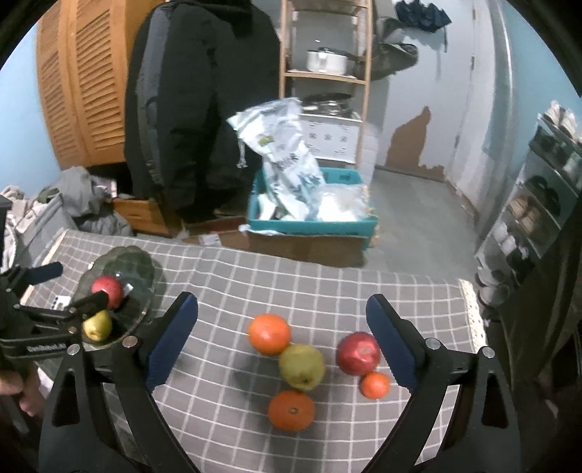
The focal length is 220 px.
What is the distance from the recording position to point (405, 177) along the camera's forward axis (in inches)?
59.01

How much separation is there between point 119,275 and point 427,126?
189.0 centimetres

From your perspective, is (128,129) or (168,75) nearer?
(168,75)

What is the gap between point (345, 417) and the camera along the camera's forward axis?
241 mm

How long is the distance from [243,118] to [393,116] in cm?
129.0

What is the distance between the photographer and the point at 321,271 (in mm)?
417

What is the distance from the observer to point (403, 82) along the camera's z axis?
3.539 ft

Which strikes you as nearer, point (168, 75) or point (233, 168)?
point (168, 75)

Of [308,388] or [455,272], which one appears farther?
[455,272]

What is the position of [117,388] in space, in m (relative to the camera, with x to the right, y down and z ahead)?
(-0.050, 0.046, 0.042)

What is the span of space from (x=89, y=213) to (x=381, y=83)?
1.438 meters

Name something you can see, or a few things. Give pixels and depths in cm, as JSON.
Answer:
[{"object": "red apple", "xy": [358, 353], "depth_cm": 27.6}, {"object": "green pear", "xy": [302, 366], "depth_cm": 25.4}]

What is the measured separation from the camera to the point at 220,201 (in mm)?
1001

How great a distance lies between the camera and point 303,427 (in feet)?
0.690

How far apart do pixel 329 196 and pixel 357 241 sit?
14.8 centimetres

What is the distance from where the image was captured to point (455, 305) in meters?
0.339

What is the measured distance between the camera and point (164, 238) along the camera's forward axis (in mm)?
1005

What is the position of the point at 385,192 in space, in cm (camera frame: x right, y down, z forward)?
(67.2, -28.0, 133.1)
